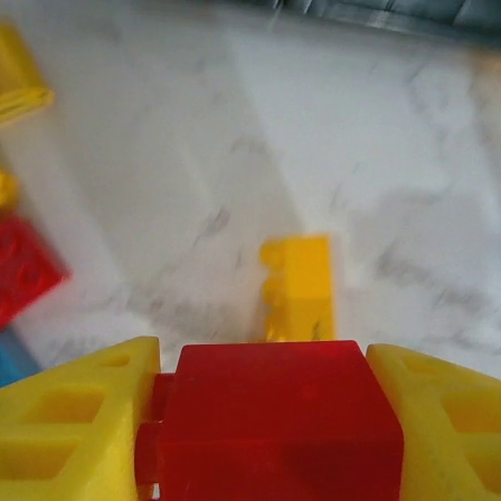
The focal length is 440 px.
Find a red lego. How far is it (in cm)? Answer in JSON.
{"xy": [277, 423], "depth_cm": 6.7}
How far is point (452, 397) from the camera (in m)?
0.070
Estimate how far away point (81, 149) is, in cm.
18.7
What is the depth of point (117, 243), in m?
0.189
